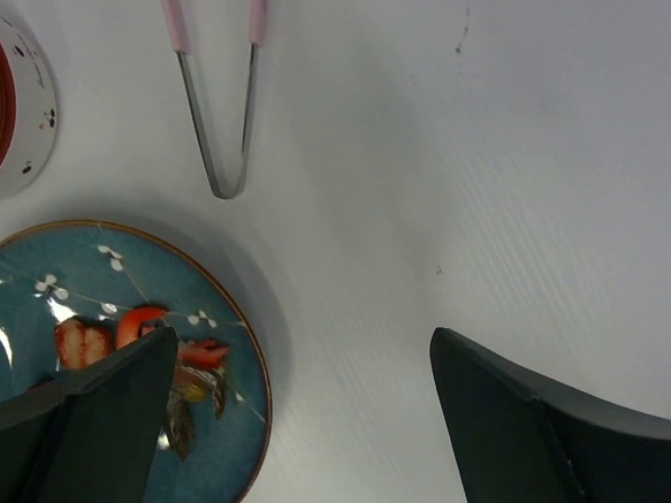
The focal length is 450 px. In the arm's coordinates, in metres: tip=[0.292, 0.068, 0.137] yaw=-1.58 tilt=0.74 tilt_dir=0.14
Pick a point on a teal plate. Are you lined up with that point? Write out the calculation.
Teal plate: at (58, 271)
Spot straight below the gripper: (334, 283)
Offset right in the picture: about -0.165 m
Offset up in the picture: about 0.009 m
Picture right, in the arm's axes = (cos(yaw), sin(yaw)) = (cos(-1.58), sin(-1.58)) = (-0.009, -1.000)
Picture up, in the arm's axes = (-sin(yaw), cos(yaw)) = (1.000, -0.009)
Move = offset right * picture right + offset up * picture up = -0.165 * (-0.009, -1.000) + 0.009 * (1.000, -0.009) = (0.010, 0.165) m
Target = tip + move = (0.292, 0.068) + (0.010, 0.165) = (0.302, 0.233) m
Distance to move = sqrt(0.010^2 + 0.165^2) = 0.165 m
Lined up (within 0.02 m)? 0.165 >= 0.02, so no
